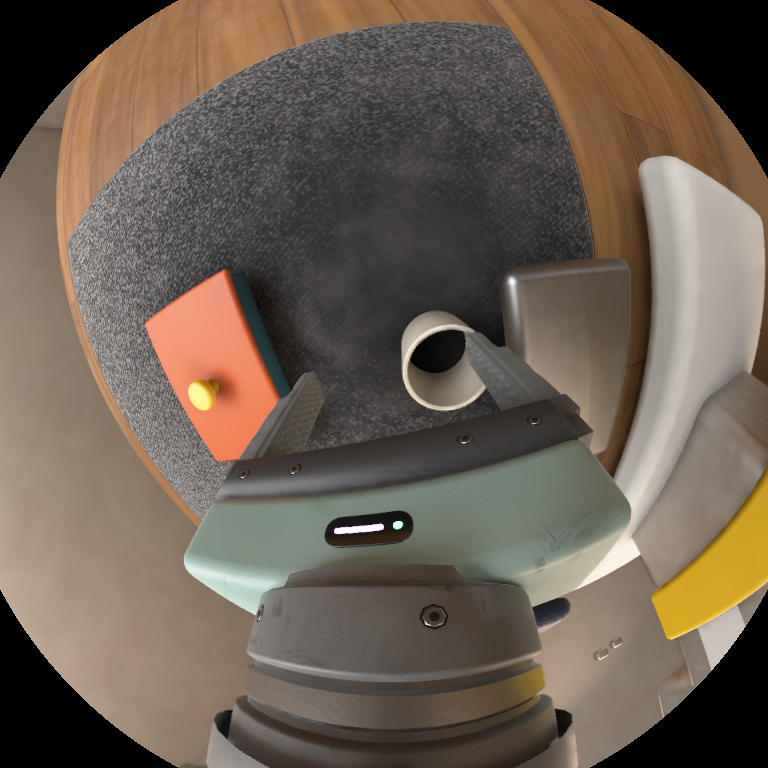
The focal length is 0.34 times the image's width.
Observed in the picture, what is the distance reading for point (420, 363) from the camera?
25.6 cm

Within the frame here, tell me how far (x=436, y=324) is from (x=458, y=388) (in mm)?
67

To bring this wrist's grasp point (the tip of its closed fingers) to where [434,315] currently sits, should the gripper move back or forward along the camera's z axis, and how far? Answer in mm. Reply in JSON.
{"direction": "forward", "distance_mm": 27}

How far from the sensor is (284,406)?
14.3 centimetres

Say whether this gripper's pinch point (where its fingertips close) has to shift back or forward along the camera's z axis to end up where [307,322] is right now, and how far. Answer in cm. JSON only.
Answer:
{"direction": "forward", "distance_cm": 5.5}

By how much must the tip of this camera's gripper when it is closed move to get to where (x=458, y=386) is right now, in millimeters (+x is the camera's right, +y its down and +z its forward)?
(60, 14, 40)

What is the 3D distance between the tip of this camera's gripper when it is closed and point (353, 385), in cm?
9.2

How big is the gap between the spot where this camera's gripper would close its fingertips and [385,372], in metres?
0.076

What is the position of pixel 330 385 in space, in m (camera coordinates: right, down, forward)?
(-0.056, 0.002, 0.269)

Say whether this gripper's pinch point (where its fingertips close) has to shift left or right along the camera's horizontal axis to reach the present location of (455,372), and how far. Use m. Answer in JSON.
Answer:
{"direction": "right", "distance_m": 0.063}

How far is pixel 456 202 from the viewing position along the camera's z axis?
0.612 feet

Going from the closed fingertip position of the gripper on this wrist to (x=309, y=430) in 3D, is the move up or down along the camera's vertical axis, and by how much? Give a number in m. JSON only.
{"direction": "down", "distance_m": 0.041}

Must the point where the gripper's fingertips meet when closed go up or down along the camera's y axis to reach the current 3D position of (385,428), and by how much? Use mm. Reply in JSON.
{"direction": "down", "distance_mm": 62}

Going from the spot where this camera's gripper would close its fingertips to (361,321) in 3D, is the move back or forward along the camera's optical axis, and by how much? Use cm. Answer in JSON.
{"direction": "forward", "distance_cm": 5.3}

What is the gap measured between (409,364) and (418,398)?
0.049 metres

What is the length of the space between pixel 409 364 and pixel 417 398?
49 mm

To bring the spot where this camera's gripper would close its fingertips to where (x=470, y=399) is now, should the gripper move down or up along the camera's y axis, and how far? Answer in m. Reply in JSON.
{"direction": "down", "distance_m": 0.024}

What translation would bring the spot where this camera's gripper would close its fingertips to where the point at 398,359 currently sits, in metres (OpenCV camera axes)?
(0.008, -0.012, 0.069)

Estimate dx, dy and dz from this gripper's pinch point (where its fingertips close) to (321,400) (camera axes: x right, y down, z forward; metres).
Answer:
(-0.051, 0.024, 0.001)

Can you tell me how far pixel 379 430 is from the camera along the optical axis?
29.3 cm
